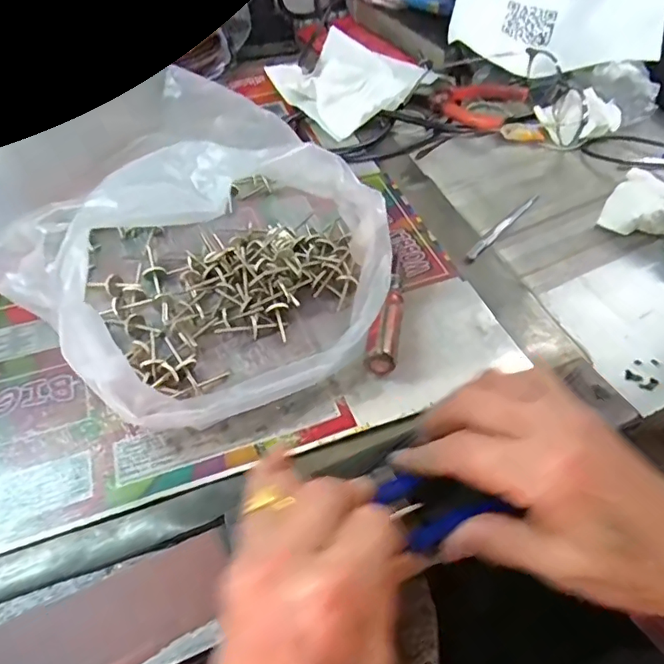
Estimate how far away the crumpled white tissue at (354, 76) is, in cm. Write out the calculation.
Edge pixels: (325, 132), (425, 69)
Physical size parallel to the image plane ~ 12.3 cm
Size in the image = sqrt((425 - 325)**2 + (132 - 69)**2) = 118 px
Focal length ~ 520 px
Distance = focal length * physical size / size in the image = 520 * 12.3 / 118 = 54.2 cm
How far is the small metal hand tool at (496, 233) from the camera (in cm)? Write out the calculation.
Edge pixels: (466, 262), (535, 195)
Physical size parallel to the image plane ~ 7.5 cm
Size in the image = sqrt((535 - 466)**2 + (262 - 195)**2) = 96 px
Distance = focal length * physical size / size in the image = 520 * 7.5 / 96 = 40.6 cm
